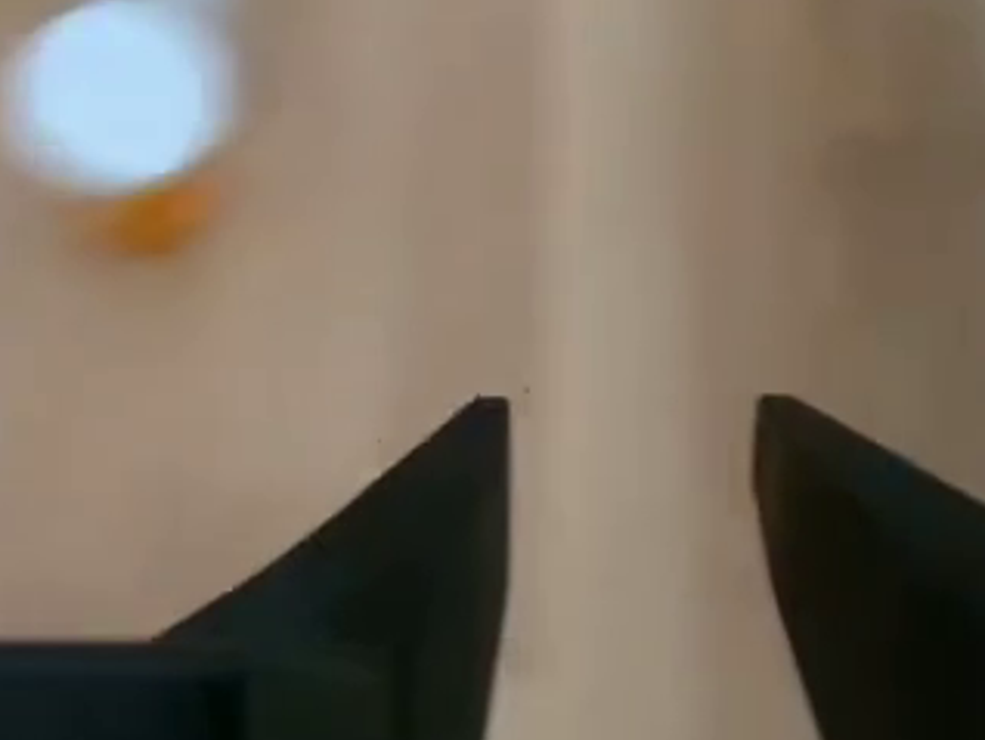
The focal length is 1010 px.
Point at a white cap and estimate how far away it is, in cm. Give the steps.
Location: (119, 75)
Edges: (117, 1), (117, 193)
Size in the image = 193 - 1 = 192 px
Real size ≈ 4.5 cm
Distance from the camera = focal length · real size / size in the image = 1010 · 4.5 / 192 = 23.7 cm
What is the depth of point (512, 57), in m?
0.33
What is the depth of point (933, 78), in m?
0.38
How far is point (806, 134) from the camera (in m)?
0.35
